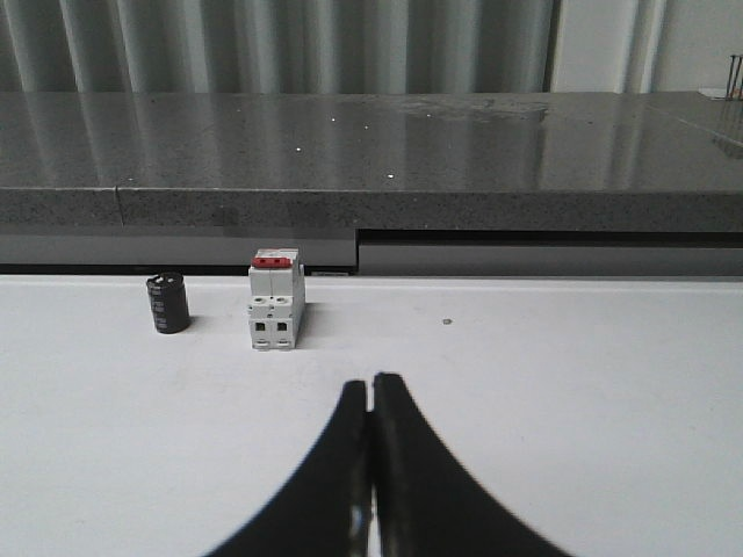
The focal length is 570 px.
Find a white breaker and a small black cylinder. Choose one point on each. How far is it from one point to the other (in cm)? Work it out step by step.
White breaker: at (278, 306), depth ≈ 45.2 cm
Small black cylinder: at (168, 303), depth ≈ 48.2 cm
Offset in the image plane ≈ 9.6 cm
Depth offset = 48.2 - 45.2 = 3.0 cm
Straight-line distance = √(offset in the image plane² + depth offset²) = √(9.6² + 3.0²) = 10.1 cm
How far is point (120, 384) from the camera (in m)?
0.43
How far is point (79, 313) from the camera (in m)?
0.53
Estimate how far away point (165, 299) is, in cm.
48.1
